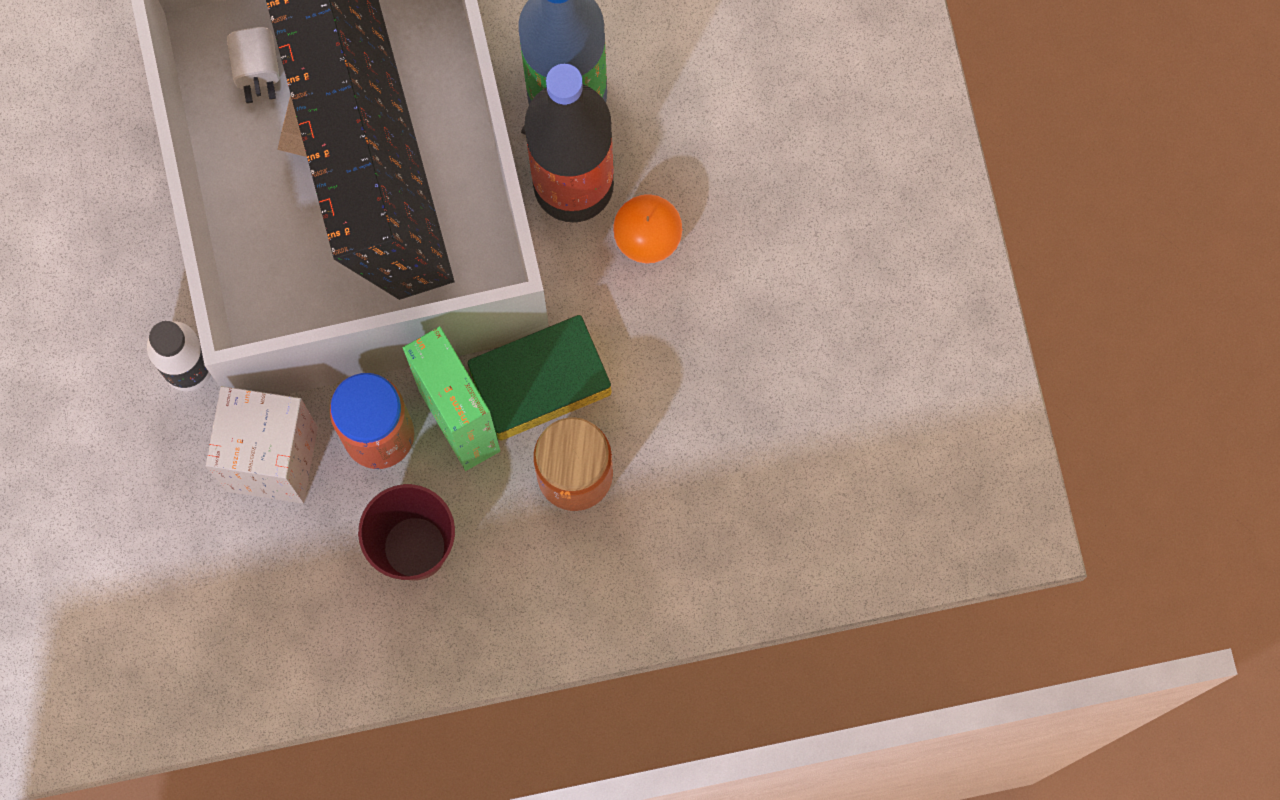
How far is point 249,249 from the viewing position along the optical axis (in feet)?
8.507

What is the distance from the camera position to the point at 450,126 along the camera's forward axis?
2.618m

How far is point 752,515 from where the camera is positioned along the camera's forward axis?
254.2cm

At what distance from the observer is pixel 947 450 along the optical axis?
255.4 cm

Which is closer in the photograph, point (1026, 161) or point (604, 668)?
point (604, 668)

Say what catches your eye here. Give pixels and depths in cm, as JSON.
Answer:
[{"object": "bottle", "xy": [570, 147], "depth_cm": 240.0}, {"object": "box", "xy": [262, 444], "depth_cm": 242.5}]

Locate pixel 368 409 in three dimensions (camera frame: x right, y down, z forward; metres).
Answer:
(-0.238, 0.008, 2.431)

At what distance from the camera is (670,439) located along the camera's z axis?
255.7 cm

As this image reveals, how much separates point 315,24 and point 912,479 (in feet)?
2.243

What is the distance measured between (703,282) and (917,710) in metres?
0.806

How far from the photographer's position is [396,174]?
2.408 meters

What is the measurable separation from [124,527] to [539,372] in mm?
406

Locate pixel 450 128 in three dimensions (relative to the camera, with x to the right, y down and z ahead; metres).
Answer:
(-0.179, -0.256, 2.617)

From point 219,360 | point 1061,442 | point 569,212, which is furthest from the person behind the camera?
point 1061,442

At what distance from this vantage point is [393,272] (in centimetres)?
242.1

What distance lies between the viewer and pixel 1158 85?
3.348m

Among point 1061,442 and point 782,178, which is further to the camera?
point 1061,442

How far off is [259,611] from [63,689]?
0.621ft
